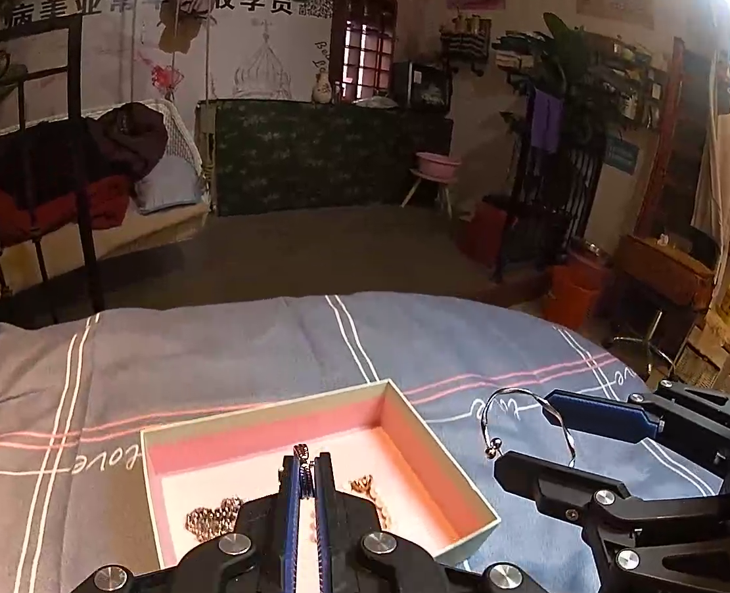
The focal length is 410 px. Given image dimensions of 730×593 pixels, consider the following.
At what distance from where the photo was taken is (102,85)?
1.849 metres

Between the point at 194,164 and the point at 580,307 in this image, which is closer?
the point at 194,164

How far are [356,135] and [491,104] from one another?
1116 mm

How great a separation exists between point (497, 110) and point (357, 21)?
4.080 ft

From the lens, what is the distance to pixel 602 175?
226.9 centimetres

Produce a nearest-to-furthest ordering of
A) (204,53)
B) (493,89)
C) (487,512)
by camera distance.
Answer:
(487,512)
(204,53)
(493,89)

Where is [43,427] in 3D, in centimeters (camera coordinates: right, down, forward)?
(-29.7, 11.2, 27.3)

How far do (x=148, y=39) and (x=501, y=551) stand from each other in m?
2.834

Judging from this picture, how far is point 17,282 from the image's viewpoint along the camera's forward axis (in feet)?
3.198

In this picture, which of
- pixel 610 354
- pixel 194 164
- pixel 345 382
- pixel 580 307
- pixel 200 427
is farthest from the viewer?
pixel 580 307

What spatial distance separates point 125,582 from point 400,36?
3.605 metres

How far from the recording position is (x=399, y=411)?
12.34 inches

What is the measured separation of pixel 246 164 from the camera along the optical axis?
7.572 ft

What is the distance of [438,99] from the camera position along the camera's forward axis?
3.042 metres

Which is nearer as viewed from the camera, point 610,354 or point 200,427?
point 200,427

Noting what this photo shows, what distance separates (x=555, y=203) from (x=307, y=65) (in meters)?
1.942

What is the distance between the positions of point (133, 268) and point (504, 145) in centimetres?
259.1

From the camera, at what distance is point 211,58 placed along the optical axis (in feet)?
7.272

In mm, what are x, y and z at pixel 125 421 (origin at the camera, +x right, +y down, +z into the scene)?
(-212, 106, 300)

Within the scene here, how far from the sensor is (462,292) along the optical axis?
1.828 m

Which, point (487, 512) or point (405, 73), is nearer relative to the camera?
point (487, 512)

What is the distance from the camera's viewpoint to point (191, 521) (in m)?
0.222

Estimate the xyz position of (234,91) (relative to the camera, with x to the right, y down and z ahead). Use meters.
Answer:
(-0.824, -1.440, 2.417)
